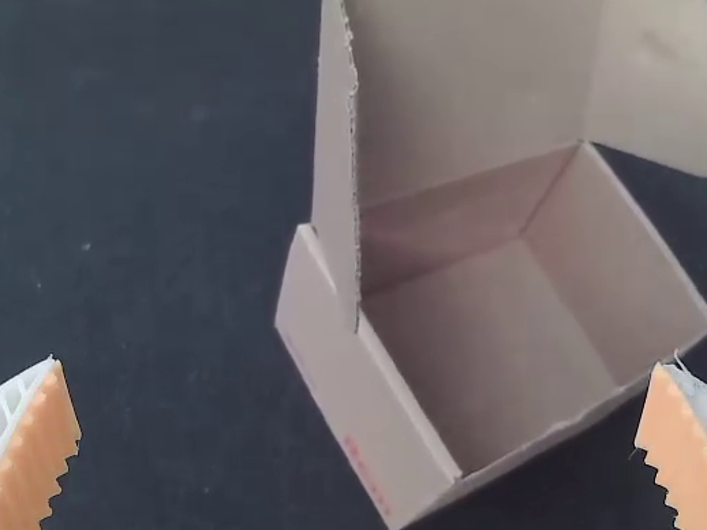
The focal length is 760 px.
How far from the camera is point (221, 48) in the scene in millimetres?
506

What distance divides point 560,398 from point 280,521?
17.2cm

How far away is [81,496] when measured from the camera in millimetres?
318

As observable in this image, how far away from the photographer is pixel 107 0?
0.512 metres

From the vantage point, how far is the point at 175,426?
350 millimetres

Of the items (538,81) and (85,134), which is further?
(85,134)

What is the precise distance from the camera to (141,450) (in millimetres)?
339

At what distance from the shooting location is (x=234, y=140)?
0.460m

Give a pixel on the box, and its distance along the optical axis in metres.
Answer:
[494, 342], 0.416 metres

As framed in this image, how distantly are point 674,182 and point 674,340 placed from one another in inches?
8.57

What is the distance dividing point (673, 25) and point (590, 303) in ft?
0.563

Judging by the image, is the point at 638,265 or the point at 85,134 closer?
the point at 638,265

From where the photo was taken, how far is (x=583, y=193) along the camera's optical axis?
399mm

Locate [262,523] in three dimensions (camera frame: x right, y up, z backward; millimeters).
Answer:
(-43, -122, -334)

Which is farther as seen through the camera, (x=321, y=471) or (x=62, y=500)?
(x=321, y=471)

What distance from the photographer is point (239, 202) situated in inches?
17.06

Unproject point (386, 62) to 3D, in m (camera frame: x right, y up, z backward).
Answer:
(0.014, 0.083, -0.299)

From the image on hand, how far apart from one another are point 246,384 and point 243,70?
230 mm
